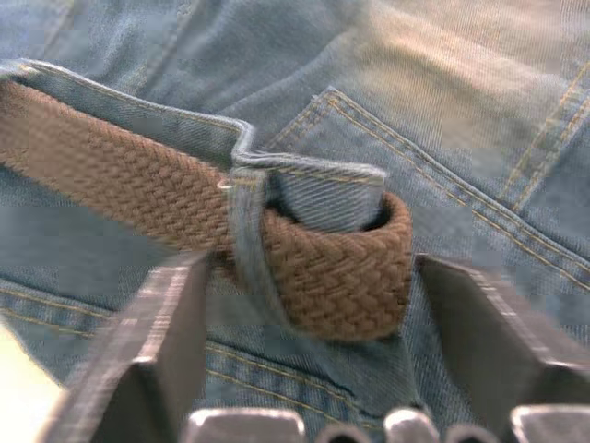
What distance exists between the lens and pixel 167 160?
0.118 meters

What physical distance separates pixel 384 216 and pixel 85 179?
0.103 metres

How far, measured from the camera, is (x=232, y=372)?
4.47 inches

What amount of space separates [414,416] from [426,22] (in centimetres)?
16.2

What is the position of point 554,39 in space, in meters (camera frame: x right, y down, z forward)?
(0.108, -0.076, 0.147)

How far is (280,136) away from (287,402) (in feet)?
0.319

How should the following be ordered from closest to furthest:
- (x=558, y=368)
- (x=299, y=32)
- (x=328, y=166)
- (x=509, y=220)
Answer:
(x=558, y=368), (x=328, y=166), (x=509, y=220), (x=299, y=32)

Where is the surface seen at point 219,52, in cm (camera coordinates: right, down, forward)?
(-3.5, -8.1, 17.0)

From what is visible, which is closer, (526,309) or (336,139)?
(526,309)

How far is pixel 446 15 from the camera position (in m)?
0.160

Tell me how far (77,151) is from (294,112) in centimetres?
8.3

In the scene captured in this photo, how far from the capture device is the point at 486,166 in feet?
0.436

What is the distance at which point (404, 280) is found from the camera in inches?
3.77

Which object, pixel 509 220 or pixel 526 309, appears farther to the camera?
pixel 509 220

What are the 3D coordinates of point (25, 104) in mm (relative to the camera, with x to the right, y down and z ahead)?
(-102, -46, 138)

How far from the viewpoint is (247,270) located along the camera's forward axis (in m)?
0.102

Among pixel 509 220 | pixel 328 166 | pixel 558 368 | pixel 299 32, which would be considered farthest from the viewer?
pixel 299 32

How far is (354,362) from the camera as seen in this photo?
0.103 m

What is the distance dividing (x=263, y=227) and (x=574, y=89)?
0.433 ft

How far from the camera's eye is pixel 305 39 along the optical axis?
167mm

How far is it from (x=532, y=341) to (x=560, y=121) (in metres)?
0.107

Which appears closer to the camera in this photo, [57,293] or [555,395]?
[555,395]

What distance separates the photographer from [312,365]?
11.0cm
